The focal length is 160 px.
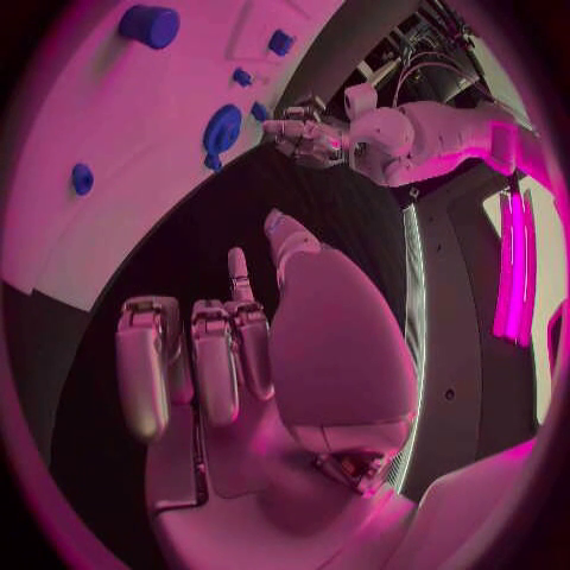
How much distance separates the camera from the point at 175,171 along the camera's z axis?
0.490 ft

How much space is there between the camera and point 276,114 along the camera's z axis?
0.260 metres

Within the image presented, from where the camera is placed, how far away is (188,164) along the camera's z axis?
16.3cm

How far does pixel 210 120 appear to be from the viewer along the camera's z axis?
0.139 metres

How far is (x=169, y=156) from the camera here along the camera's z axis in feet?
0.407

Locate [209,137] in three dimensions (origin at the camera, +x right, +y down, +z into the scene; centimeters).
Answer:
(-8.6, -14.2, 14.9)

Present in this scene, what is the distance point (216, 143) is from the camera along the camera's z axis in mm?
165

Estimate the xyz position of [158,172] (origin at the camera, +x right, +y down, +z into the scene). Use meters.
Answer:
(-0.132, -0.096, 0.125)

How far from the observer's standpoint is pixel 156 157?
108mm

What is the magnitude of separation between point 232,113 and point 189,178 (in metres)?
0.095

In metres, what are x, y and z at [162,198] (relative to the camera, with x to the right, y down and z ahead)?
(-0.153, -0.088, 0.160)

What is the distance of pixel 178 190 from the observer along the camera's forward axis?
7.19 inches

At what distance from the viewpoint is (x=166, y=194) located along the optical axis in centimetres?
16.3
